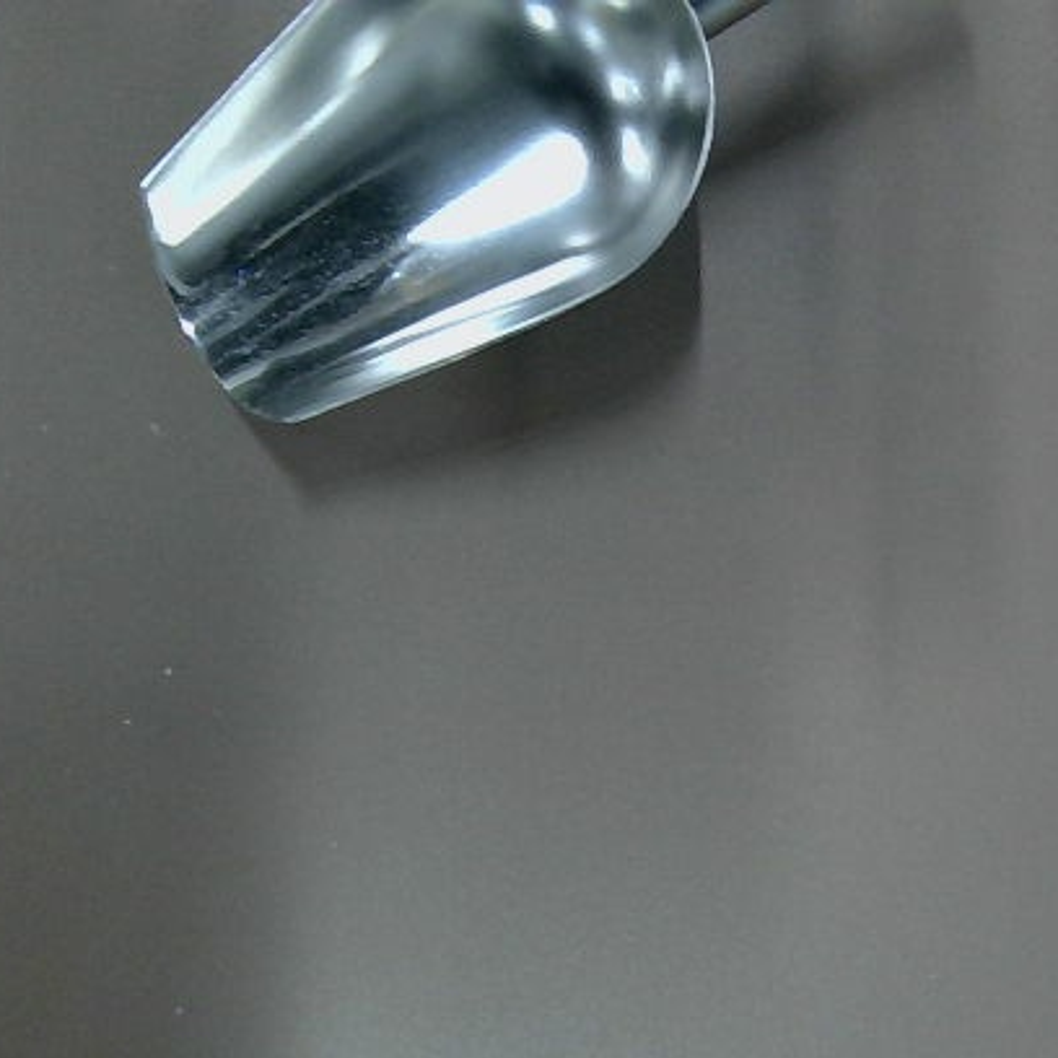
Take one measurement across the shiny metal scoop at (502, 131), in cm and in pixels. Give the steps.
True size: about 14.5 cm
Opposite edges: (162, 269), (706, 50)
Size in the image = sqrt((706 - 162)^2 + (269 - 50)^2) = 586 px
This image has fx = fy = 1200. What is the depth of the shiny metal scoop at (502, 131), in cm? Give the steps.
Distance = focal length * true size / size in the image = 1200 * 14.5 / 586 = 29.7 cm
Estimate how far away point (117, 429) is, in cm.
31.2
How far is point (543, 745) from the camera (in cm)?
32.1
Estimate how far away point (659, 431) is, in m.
0.327
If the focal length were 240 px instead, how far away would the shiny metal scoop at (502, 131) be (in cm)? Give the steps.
Distance = focal length * true size / size in the image = 240 * 14.5 / 586 = 5.9 cm
